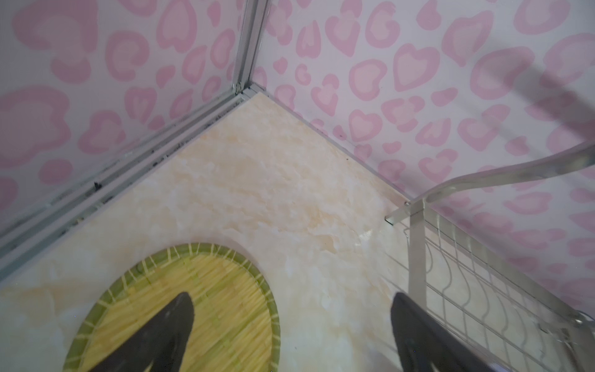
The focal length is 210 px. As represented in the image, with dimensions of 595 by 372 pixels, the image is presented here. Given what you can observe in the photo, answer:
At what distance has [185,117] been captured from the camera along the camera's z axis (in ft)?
1.305

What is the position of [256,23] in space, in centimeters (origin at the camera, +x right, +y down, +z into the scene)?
(-6.3, -29.2, 40.0)

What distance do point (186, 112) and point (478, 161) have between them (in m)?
0.584

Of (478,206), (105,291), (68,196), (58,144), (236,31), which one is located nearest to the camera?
(105,291)

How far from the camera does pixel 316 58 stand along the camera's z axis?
0.421 metres

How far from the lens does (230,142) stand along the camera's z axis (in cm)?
36.6

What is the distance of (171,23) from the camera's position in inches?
11.01

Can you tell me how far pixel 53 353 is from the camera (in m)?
0.179

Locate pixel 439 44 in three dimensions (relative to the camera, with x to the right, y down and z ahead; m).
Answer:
(0.243, -0.214, 0.336)

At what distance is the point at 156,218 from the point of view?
26.0 cm

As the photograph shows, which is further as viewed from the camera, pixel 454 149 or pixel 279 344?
pixel 454 149

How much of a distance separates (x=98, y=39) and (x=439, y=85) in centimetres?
48.9

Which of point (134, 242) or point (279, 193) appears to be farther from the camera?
point (279, 193)

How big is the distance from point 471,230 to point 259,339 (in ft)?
1.814

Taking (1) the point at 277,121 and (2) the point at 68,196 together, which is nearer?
(2) the point at 68,196

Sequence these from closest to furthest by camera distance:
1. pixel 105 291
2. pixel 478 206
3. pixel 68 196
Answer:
1. pixel 105 291
2. pixel 68 196
3. pixel 478 206

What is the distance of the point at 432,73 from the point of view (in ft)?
1.185

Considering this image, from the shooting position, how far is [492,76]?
0.333m

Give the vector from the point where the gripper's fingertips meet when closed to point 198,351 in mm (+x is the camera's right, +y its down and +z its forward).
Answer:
(-92, 106, 116)

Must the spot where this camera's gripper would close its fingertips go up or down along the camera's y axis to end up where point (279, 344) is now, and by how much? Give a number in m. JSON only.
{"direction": "down", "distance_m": 0.111}

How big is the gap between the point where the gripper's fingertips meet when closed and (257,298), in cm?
17.0

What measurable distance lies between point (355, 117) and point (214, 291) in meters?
0.408

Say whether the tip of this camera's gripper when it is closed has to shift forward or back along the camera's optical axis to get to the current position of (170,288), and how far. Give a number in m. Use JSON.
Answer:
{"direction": "forward", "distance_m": 0.129}

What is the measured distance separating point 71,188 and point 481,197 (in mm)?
721

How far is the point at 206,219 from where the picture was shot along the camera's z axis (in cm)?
28.3

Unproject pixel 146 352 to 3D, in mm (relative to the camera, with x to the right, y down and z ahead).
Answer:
(-45, 49, 66)

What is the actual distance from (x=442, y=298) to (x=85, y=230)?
51.4 centimetres
